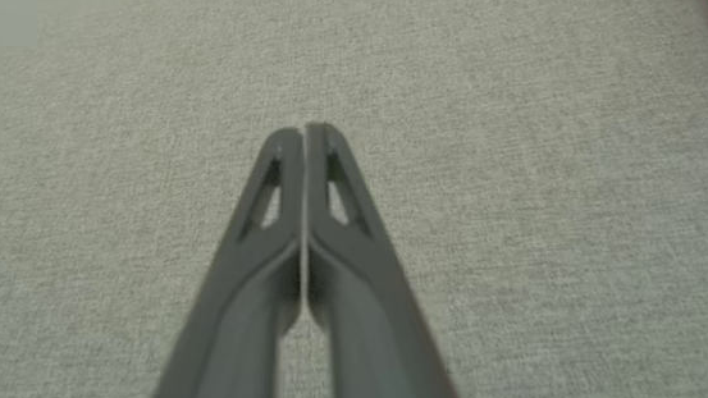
Depth-wise, which is further back, the point at column 39, row 155 or the point at column 624, row 350? -> The point at column 39, row 155.
How far are the point at column 60, row 179 and the point at column 615, row 283 from each other? Report lengths in centimetres. Round it. -> Roughly 22 cm.
what is distance of the point at column 679, row 110 to the camera
Report lengths in centimetres. Round it. -> Roughly 23 cm.
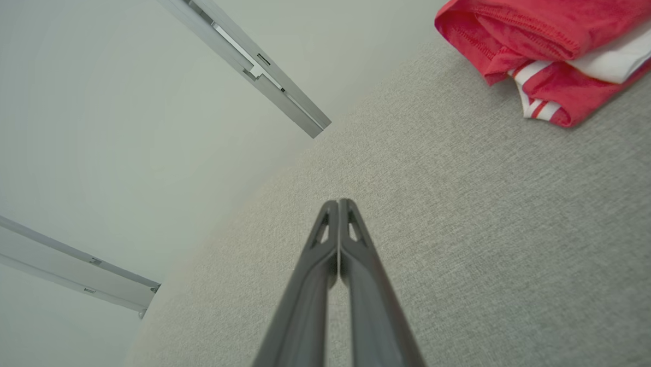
Depth-wise, which is further back, the point at column 225, row 325 or the point at column 375, row 53? -> The point at column 375, row 53.
How far are the point at column 372, row 24 and the point at column 434, row 112 from each other? Report lengths in centimetres. Round it. -> Roughly 47 cm.
what is distance of the point at column 476, row 214 to the camera
Report lengths in centimetres. Round it. -> Roughly 17 cm.
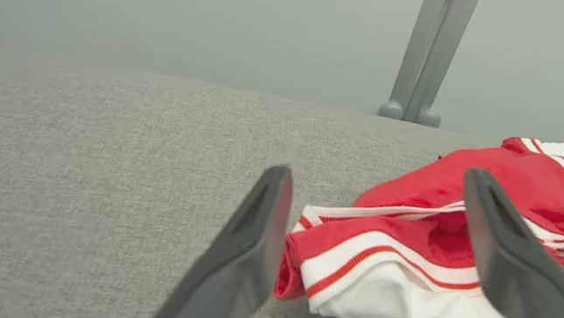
Depth-wise, which is further back, the point at column 310, row 88 or the point at column 207, row 132? -> The point at column 310, row 88.
How far are the point at column 411, row 52 and the point at column 310, row 88 from each other? Report lengths in centimetres. Round it. -> Roughly 17 cm.
what is distance of the point at column 492, row 290 to the camera
Report lengths in centimetres. Round it. -> Roughly 8 cm.
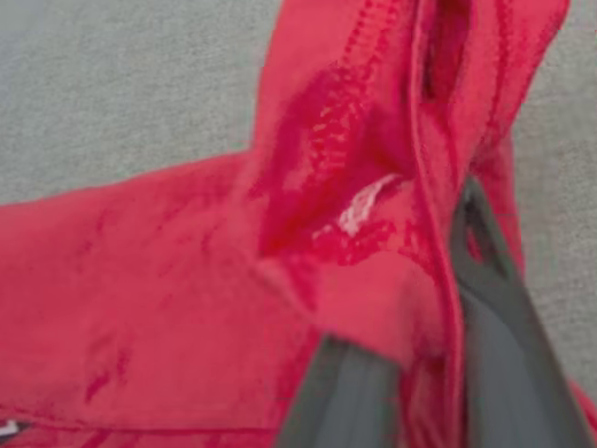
Depth-wise, which is further back, the point at column 146, row 426 or the point at column 159, row 33? -> The point at column 159, row 33.
How far are the point at column 594, row 387 and the point at column 413, row 273 from each other? Report lengths in centimetres. Round it. -> Roughly 10 cm.
what is distance of the point at column 88, row 386 to the camera
Report lengths in centimetres. Round it. -> Roughly 17 cm.
